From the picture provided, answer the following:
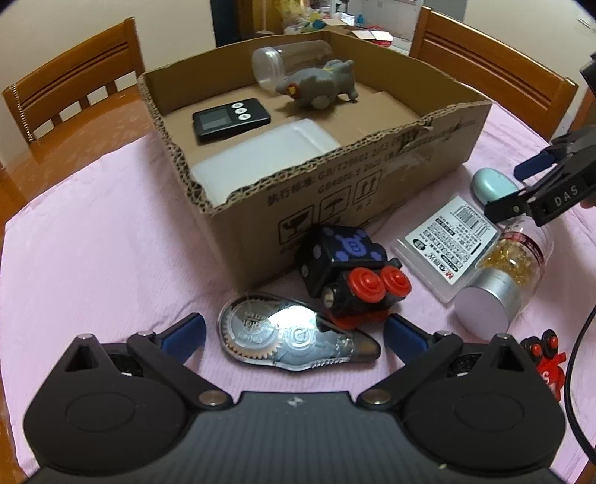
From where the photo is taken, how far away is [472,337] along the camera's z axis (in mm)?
141

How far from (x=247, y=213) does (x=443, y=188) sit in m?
0.18

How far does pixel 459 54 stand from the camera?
0.41 metres

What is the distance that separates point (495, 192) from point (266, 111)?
0.22 m

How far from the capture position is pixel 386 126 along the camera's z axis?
0.23 meters

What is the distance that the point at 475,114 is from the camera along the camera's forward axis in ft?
0.54

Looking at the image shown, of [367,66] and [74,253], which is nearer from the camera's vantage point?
[74,253]

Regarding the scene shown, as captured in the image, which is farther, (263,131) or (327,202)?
(263,131)

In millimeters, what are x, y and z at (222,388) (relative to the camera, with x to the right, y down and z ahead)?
(-38, 72, 129)

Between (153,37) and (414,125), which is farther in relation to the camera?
(153,37)

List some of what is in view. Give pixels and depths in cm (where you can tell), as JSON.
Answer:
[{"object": "clear correction tape dispenser", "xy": [294, 337]}, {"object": "cardboard box", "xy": [373, 179], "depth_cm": 14.5}]

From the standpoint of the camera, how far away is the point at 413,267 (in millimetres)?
168

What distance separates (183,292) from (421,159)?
0.17 metres

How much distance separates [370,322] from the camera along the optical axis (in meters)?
0.14

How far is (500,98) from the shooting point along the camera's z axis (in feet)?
1.26

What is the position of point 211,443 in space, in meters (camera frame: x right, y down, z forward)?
(-0.016, 0.038, 0.043)

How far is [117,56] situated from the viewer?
45.1 centimetres

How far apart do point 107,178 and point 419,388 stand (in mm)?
291
